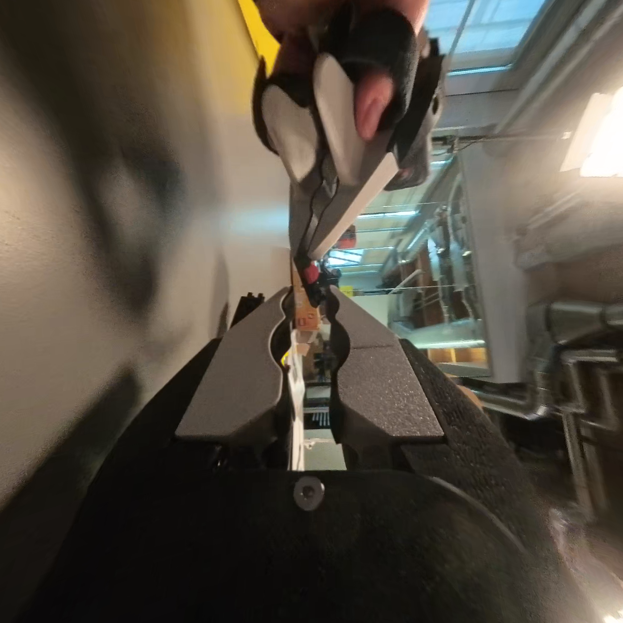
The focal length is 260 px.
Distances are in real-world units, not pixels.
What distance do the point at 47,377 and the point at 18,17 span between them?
0.084 m

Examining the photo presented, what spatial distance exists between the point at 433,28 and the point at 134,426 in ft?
12.585

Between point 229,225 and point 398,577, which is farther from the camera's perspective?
point 229,225

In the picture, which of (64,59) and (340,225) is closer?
(64,59)

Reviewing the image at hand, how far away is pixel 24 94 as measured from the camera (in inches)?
2.39

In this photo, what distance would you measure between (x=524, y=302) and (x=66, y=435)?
3.544m

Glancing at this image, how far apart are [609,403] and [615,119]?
102.11 inches

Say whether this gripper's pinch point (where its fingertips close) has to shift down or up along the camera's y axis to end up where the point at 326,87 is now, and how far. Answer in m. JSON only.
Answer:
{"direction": "up", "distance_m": 0.074}

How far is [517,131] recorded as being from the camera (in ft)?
8.798

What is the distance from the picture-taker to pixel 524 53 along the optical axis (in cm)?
262.5

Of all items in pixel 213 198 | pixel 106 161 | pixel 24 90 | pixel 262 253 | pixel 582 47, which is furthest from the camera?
pixel 582 47

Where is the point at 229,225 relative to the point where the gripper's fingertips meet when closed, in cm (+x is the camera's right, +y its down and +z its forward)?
(-5.9, -4.9, 3.6)

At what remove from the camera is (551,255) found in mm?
2366

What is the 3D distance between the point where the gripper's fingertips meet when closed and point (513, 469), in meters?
0.116

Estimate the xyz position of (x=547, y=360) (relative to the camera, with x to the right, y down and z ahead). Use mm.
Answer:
(2200, 455, 2436)

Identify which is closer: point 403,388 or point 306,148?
point 403,388

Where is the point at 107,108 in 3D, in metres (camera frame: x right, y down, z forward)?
(-0.066, -0.066, 0.084)

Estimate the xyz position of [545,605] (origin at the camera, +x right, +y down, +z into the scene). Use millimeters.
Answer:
(34, 43, 38)

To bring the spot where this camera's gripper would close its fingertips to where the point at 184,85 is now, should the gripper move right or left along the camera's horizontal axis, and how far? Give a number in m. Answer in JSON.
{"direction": "left", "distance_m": 0.065}

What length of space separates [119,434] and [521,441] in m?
4.236

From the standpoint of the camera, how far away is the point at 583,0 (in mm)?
2210

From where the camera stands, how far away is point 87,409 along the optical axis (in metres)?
0.073

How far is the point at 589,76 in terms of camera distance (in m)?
2.112

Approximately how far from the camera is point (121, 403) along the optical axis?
8.6 cm

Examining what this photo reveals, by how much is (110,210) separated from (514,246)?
11.956 feet

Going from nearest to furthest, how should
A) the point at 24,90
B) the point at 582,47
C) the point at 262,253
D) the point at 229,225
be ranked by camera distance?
the point at 24,90 → the point at 229,225 → the point at 262,253 → the point at 582,47

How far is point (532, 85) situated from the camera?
7.713ft
